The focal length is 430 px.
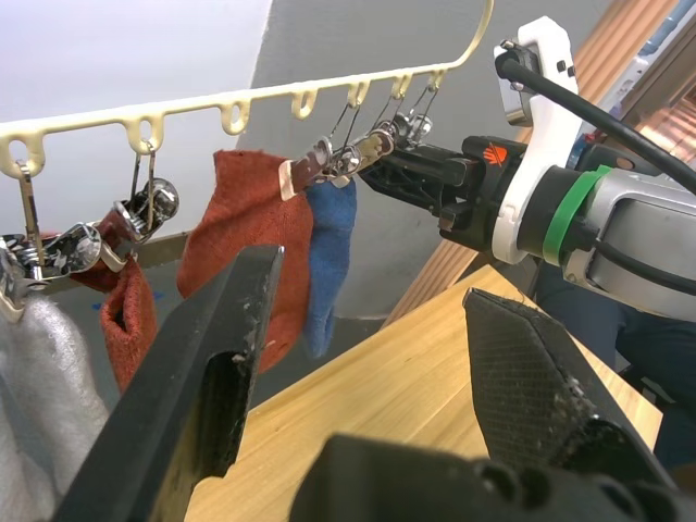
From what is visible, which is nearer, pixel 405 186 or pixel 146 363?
pixel 146 363

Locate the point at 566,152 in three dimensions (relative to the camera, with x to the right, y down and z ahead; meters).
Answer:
(0.111, -0.055, 0.211)

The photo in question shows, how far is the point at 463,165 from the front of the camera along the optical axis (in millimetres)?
211

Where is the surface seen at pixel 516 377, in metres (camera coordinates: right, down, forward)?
(0.031, 0.021, 0.077)

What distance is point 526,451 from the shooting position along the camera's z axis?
7.1 centimetres

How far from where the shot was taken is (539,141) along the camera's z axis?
21.1cm

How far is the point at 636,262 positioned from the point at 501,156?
7.9cm

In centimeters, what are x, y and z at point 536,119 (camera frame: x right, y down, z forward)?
(9.7, -7.1, 21.1)

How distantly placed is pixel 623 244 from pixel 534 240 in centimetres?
3.8

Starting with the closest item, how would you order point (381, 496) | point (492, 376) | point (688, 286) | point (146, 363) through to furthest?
point (381, 496) < point (146, 363) < point (492, 376) < point (688, 286)

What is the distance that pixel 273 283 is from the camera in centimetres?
8.7

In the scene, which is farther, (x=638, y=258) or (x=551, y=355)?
(x=638, y=258)

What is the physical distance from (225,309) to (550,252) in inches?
7.21

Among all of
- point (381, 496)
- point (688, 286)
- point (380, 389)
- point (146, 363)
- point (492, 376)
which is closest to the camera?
point (381, 496)

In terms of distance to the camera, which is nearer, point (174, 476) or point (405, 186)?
point (174, 476)

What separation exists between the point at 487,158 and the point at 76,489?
218 millimetres

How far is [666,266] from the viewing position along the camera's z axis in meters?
0.179

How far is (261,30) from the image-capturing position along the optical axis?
0.903 m

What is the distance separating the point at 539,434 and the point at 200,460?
0.053 meters

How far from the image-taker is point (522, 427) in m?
0.073

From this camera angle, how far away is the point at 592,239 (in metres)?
0.194

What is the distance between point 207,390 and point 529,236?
0.621 ft

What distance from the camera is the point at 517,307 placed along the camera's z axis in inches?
3.39
